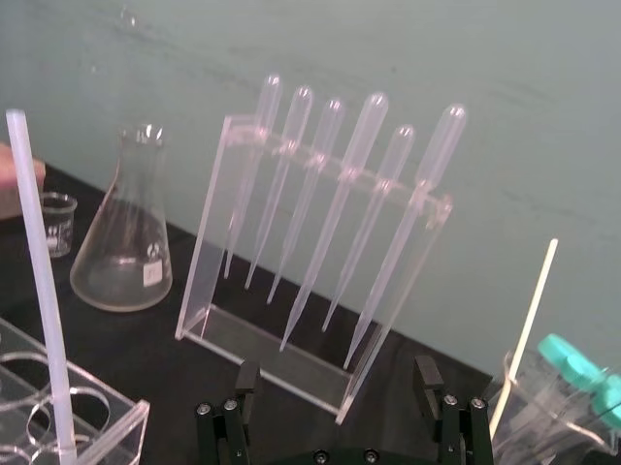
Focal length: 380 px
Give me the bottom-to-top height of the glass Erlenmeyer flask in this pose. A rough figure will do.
Its top is 15 cm up.
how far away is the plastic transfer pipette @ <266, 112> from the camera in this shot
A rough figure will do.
About 25 cm.
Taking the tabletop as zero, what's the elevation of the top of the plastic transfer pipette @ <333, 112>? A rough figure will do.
It reaches 21 cm.
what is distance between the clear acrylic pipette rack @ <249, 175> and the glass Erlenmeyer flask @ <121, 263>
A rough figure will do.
I get 14 cm.
